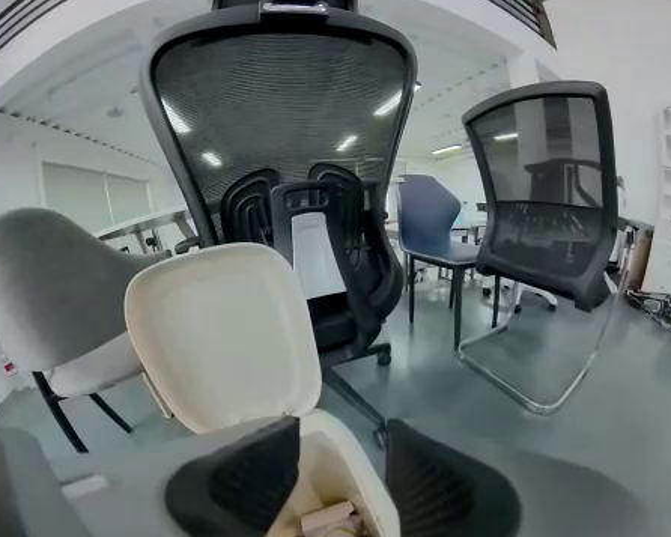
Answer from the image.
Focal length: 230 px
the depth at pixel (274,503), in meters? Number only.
0.062
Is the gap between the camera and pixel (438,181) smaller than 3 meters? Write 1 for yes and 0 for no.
1
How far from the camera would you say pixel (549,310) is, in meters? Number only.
1.128
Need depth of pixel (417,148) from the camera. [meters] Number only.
5.203
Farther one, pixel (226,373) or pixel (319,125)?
pixel (319,125)
